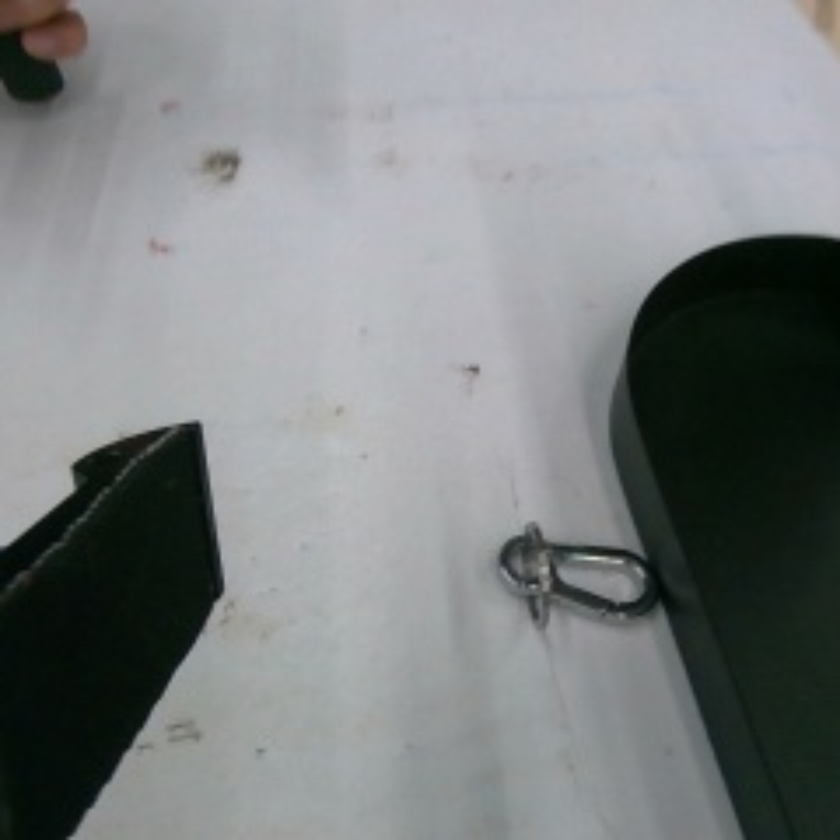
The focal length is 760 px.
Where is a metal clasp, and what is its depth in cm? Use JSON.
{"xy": [533, 558], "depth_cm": 23.2}
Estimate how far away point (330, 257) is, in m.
0.31
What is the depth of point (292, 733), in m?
0.20
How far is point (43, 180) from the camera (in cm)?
32.1
